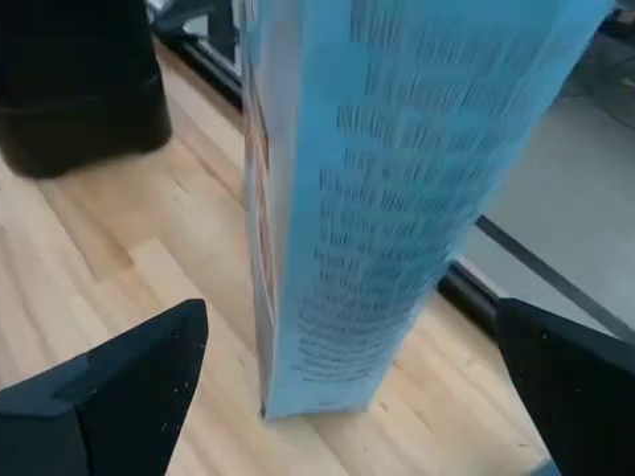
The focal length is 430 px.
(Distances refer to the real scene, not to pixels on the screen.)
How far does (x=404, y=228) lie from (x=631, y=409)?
0.05 m

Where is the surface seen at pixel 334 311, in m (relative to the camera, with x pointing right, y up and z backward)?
(0.005, -0.023, -0.133)

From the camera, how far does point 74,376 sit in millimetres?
64

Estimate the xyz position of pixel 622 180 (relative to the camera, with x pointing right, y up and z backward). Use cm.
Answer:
(143.2, 27.0, -200.1)

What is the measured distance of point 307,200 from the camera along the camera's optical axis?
0.317 feet

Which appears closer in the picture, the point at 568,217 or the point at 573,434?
the point at 573,434

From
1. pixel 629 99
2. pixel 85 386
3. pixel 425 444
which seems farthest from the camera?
pixel 629 99

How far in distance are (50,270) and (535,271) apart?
1.60 meters

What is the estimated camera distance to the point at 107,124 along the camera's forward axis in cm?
31.6

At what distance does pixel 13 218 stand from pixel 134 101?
0.12 meters

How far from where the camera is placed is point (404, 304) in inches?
5.26

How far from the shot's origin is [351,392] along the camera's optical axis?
0.21m

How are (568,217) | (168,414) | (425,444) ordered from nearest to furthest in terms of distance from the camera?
(168,414)
(425,444)
(568,217)

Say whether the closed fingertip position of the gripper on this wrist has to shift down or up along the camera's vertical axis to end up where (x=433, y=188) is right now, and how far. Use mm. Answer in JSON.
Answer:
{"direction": "up", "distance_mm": 30}

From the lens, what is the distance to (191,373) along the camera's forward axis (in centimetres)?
9.4

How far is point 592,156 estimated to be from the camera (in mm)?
2063

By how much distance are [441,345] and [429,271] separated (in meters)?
0.19

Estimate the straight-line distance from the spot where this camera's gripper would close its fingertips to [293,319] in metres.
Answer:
0.04

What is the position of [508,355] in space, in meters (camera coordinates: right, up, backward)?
(0.045, -0.028, -0.101)

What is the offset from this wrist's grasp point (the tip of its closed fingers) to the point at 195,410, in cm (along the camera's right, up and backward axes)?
(-7.9, -7.8, -13.1)

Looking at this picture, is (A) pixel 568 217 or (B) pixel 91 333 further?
(A) pixel 568 217

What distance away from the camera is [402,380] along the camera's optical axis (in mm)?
270

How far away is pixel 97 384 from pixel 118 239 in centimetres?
25.8

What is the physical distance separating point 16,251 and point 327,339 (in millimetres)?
240

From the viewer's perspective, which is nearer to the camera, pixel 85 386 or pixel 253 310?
pixel 85 386

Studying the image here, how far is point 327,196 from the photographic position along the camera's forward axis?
9.5 centimetres

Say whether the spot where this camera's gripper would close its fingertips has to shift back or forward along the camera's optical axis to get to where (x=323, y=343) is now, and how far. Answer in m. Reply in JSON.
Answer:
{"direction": "forward", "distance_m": 0.043}
